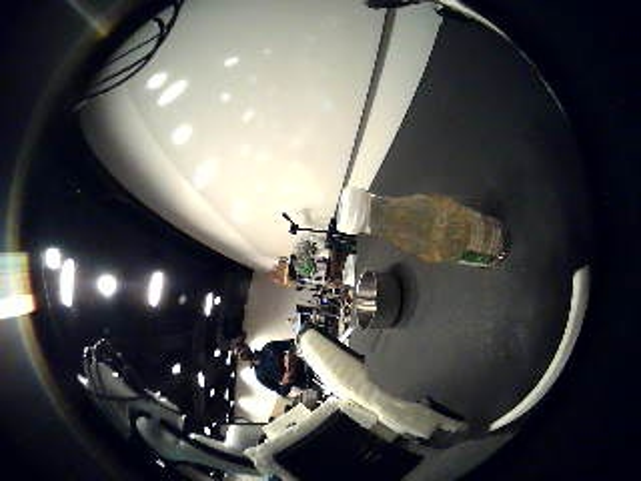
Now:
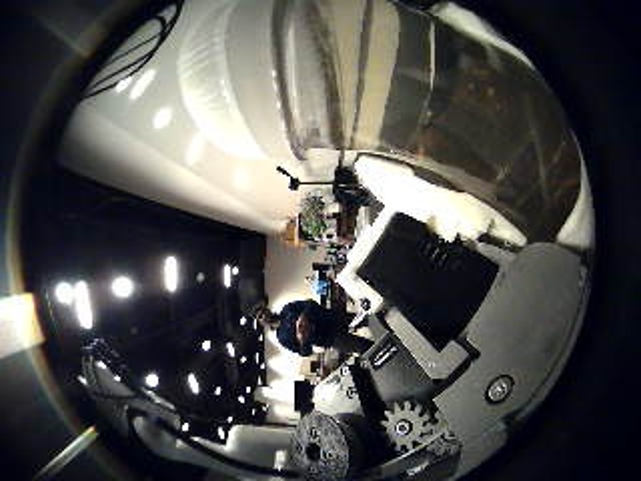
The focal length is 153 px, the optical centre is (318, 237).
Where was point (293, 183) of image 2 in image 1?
[293, 228]
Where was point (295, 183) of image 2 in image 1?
[295, 228]
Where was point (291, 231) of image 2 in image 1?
[281, 271]
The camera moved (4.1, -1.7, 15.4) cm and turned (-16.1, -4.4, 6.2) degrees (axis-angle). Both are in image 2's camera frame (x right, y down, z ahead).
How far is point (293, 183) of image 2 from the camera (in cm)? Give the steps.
Same point in image 1: (293, 228)
Lens distortion: small
Corrected for the turn = (293, 228) rotated by (16.1, 4.4, -6.2) degrees = (301, 186)
Shift in x = 301 - 293 = 8 px, too small to triangulate
Estimated depth ~ 112.5 cm
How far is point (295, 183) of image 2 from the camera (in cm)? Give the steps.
Same point in image 1: (295, 228)
Lens distortion: small
Corrected for the turn = (295, 228) rotated by (16.1, 4.4, -6.2) degrees = (303, 185)
Shift in x = 303 - 295 = 8 px, too small to triangulate
Estimated depth ~ 112.3 cm
